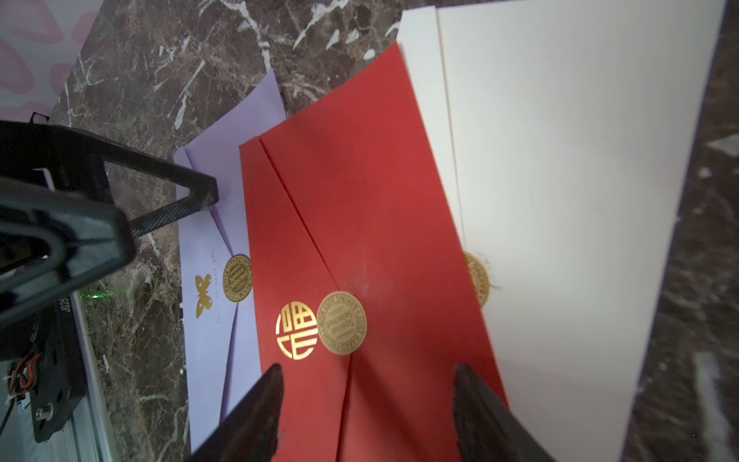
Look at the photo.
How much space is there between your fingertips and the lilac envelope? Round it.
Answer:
About 11 centimetres.
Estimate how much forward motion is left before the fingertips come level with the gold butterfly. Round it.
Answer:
About 7 centimetres.
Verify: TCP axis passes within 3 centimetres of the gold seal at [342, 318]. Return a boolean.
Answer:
True
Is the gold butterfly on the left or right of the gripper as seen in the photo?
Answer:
Left.
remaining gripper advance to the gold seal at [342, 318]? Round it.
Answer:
About 3 centimetres.
